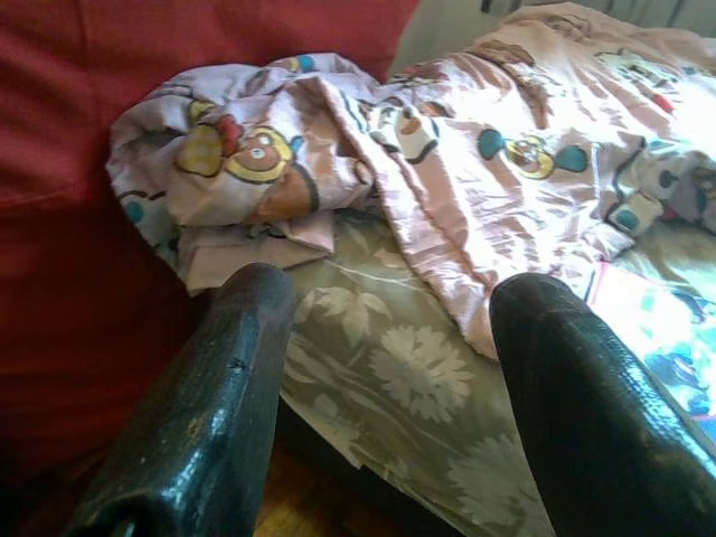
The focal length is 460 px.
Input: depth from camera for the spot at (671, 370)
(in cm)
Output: 41.8
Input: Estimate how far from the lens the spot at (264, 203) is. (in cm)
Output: 47.7
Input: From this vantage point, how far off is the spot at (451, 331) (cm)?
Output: 44.9
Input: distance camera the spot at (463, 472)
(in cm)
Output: 47.4
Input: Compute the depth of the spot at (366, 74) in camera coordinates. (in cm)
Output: 88.8
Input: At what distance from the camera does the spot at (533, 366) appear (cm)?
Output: 8.2
